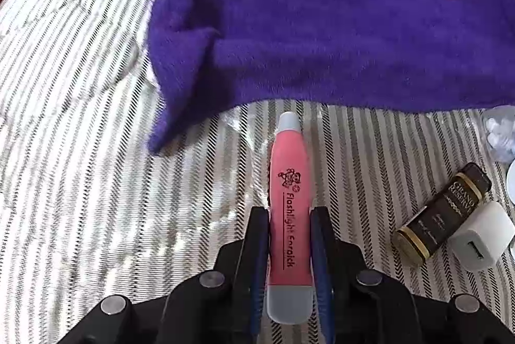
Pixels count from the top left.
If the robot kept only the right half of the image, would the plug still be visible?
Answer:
Yes
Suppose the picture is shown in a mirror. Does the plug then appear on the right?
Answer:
No
